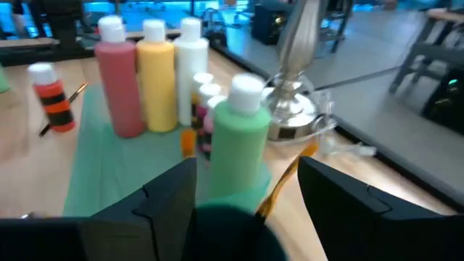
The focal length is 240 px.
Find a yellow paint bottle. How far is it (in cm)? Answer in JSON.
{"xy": [155, 49], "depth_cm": 29.9}
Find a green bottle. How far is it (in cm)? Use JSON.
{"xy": [242, 117], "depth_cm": 19.0}
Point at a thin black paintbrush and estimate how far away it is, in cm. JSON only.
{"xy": [77, 91], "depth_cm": 45.1}
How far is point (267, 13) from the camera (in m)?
3.30
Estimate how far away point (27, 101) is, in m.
0.41
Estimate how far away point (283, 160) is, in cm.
35.8
